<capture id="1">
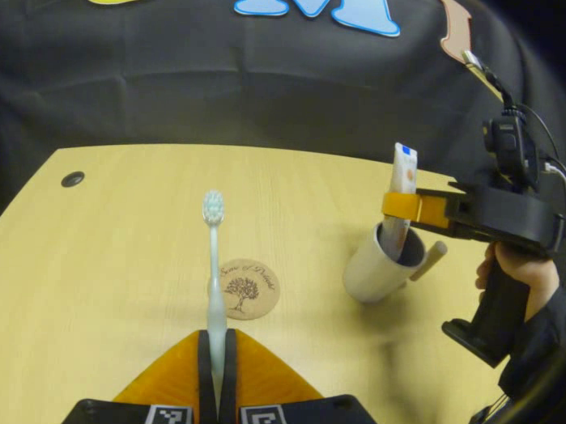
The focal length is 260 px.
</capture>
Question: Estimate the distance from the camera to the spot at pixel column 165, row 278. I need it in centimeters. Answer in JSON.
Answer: {"answer_cm": 37.1}

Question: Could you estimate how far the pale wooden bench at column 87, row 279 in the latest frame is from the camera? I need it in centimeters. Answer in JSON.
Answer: {"answer_cm": 33.0}

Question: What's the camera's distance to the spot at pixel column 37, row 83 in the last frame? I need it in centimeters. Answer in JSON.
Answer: {"answer_cm": 42.5}

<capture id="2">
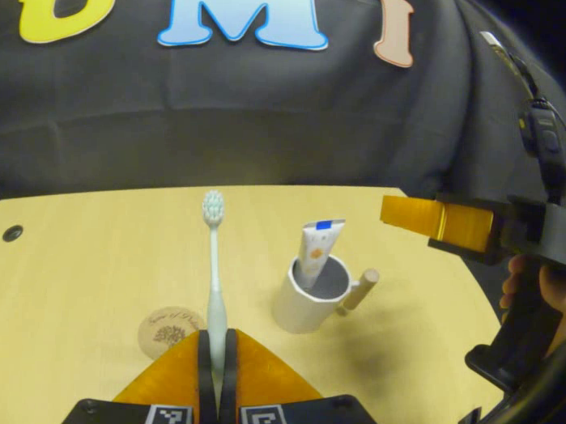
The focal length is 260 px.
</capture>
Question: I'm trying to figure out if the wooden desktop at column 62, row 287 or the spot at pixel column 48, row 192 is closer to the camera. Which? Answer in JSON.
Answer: {"answer": "wooden desktop at column 62, row 287"}

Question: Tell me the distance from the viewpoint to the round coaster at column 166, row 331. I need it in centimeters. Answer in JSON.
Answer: {"answer_cm": 27.5}

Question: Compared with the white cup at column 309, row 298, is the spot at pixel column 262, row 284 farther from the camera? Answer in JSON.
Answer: {"answer": true}

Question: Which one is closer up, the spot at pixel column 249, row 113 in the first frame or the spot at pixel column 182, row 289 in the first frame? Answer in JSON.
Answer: {"answer": "spot at pixel column 182, row 289 in the first frame"}

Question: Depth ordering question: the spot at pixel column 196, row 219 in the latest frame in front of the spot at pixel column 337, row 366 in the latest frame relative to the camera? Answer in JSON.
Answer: {"answer": false}

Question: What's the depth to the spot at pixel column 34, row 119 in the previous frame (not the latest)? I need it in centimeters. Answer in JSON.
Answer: {"answer_cm": 50.7}

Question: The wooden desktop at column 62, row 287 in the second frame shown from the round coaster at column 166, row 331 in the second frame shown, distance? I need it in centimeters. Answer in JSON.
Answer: {"answer_cm": 20.1}

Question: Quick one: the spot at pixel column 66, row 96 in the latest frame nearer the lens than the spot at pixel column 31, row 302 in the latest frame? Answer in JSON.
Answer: {"answer": false}

